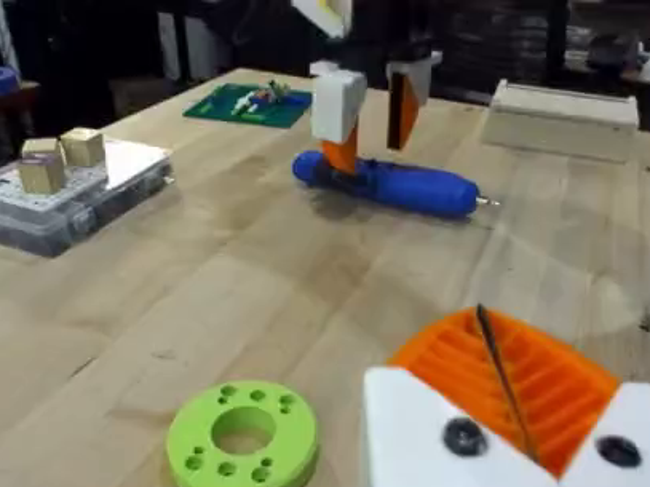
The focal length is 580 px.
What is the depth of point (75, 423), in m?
0.37
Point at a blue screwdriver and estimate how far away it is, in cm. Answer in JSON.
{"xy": [425, 190], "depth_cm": 59.5}
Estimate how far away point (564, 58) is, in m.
1.75
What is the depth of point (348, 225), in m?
0.60
